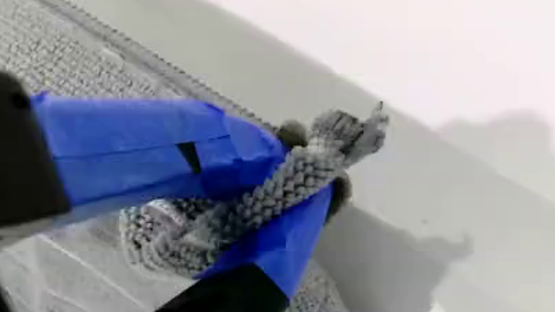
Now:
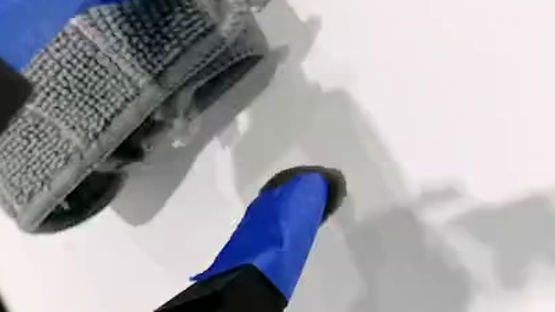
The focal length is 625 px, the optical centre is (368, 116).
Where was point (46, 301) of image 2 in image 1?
out of view
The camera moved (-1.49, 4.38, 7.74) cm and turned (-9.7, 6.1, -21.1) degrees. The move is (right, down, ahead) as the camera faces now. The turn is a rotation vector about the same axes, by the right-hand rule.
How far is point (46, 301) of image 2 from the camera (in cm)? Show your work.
Match in image 1: out of view, so can't triangulate
Estimated depth ≈ 23.6 cm
